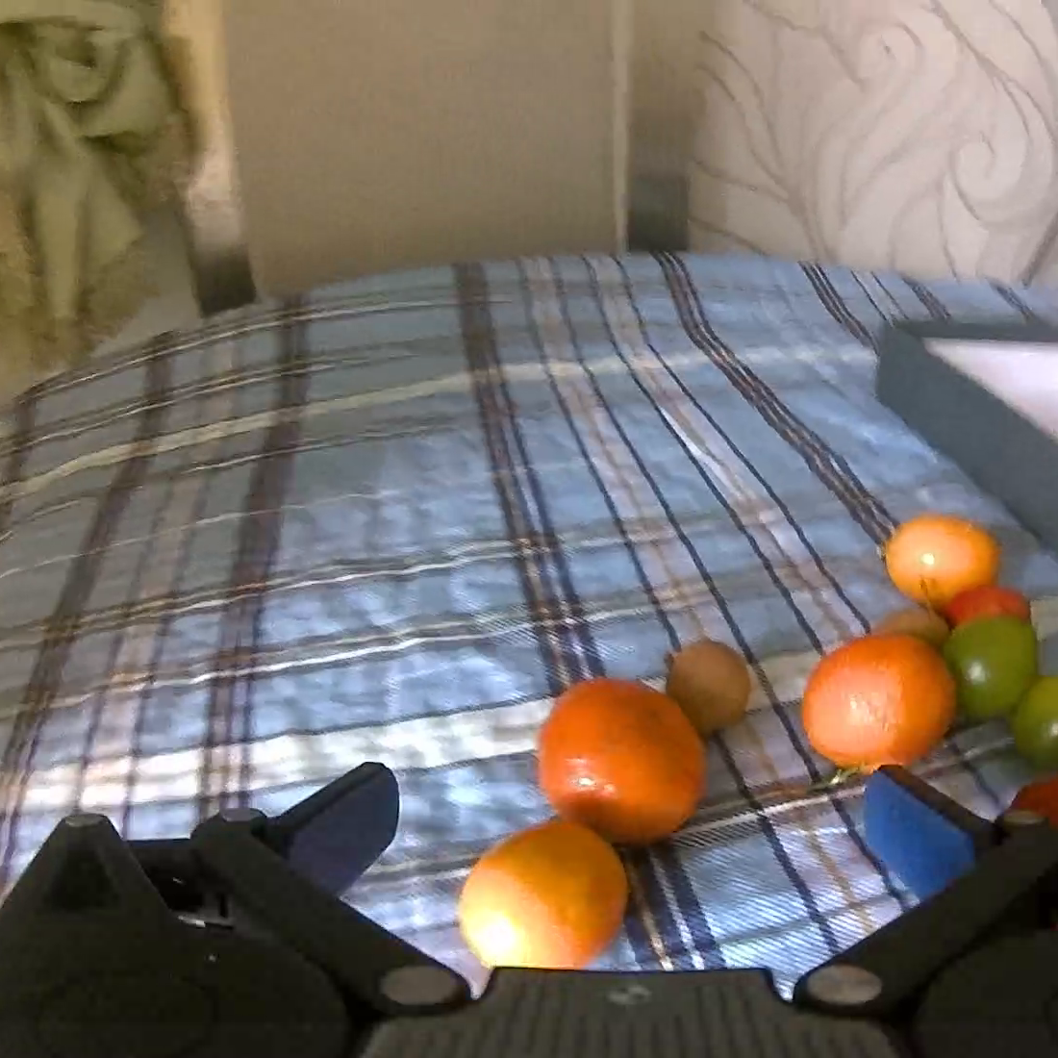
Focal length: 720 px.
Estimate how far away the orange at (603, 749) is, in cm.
16.4
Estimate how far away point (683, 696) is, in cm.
18.6
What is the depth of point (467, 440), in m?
0.308
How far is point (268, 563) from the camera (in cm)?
24.6
